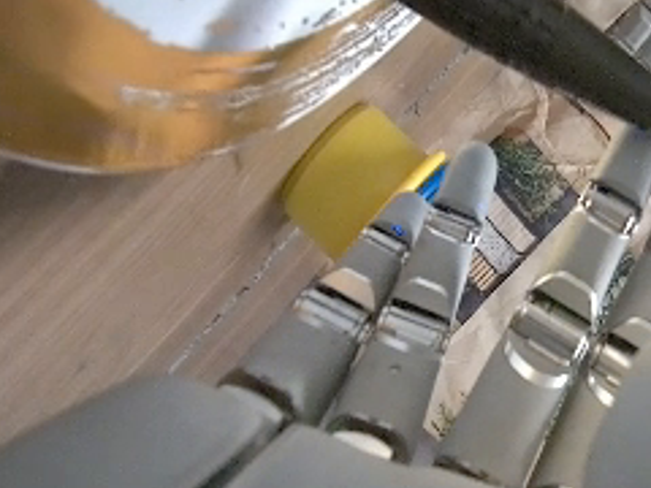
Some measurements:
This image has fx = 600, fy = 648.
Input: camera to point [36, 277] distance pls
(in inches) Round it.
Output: 7 inches
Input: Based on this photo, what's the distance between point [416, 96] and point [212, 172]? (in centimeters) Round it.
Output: 23 centimeters
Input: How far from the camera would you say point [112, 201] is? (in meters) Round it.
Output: 0.19 meters
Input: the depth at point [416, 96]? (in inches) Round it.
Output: 17 inches
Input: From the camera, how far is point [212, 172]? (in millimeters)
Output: 231 millimeters
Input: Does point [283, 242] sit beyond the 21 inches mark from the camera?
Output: no
